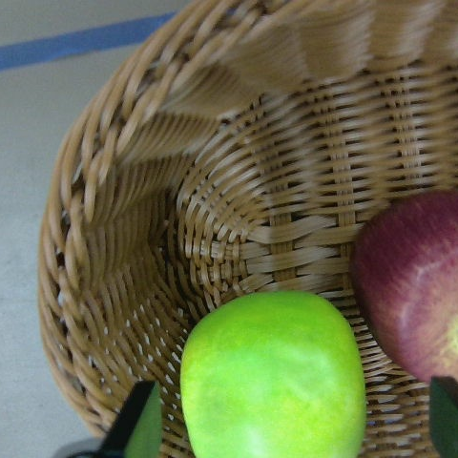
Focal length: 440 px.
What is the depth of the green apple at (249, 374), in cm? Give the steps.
Physical size ≈ 7.1 cm
Endpoints: (180, 374), (363, 374)
Size in the image = 363 - 180 = 183 px
Depth = focal length * physical size / size in the image = 440 * 7.1 / 183 = 17.1 cm
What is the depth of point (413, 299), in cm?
16.0
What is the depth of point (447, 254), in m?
0.158
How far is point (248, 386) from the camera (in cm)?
15.9
